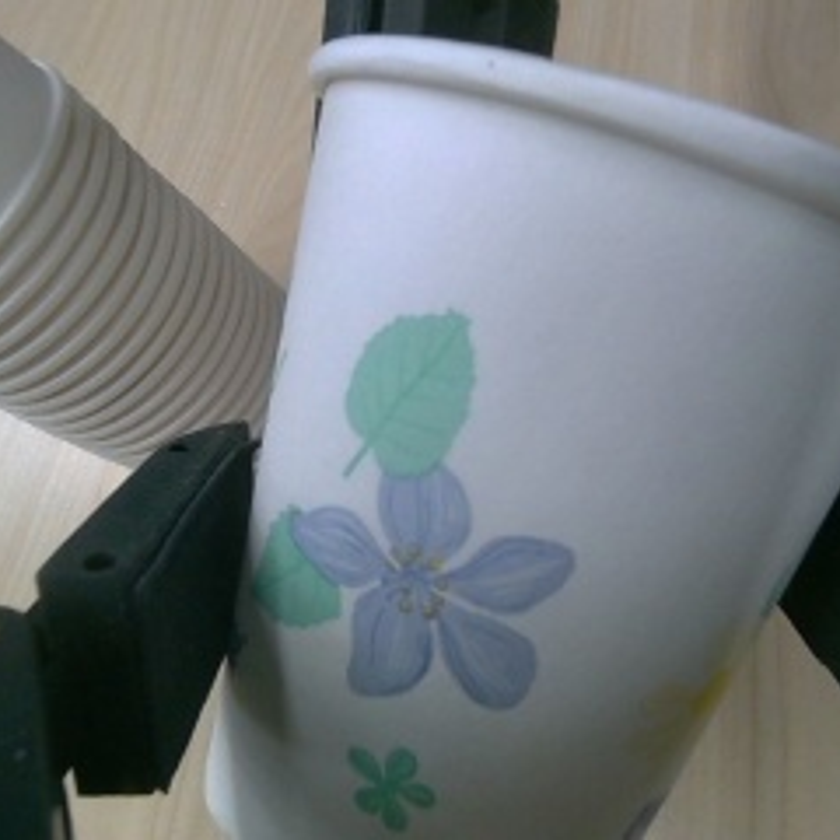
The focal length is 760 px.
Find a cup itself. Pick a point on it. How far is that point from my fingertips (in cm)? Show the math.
Where the fingertips would meet: pixel (502, 470), depth: about 11.4 cm
Cup itself: pixel (621, 285), depth: about 5.4 cm
Ahead = object depth - fingertip depth = 5.4 - 11.4 = -6.0 cm
Right of the fingertips: about 0.3 cm
Down from the fingertips: about -1.7 cm
Distance = sqrt(ahead^2 + right^2 + down^2) = sqrt((-6.0)^2 + 0.3^2 + (-1.7)^2) = 6.2 cm
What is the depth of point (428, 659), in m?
0.065
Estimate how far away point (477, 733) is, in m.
0.066
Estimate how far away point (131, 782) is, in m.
0.069
